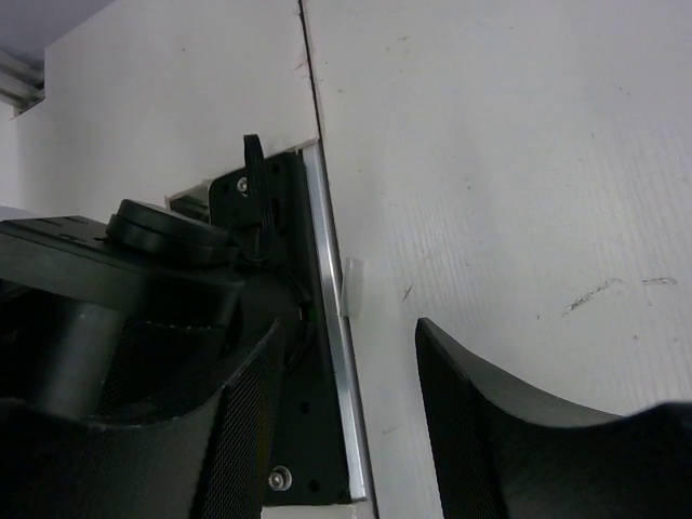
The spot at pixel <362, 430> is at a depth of 22.8 centimeters.
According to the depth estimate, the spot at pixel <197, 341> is 13.9 centimeters from the camera.
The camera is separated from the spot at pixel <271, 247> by 25.0 centimeters.
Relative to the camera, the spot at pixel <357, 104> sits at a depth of 25.3 centimeters.
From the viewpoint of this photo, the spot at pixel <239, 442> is 8.7 centimeters away.
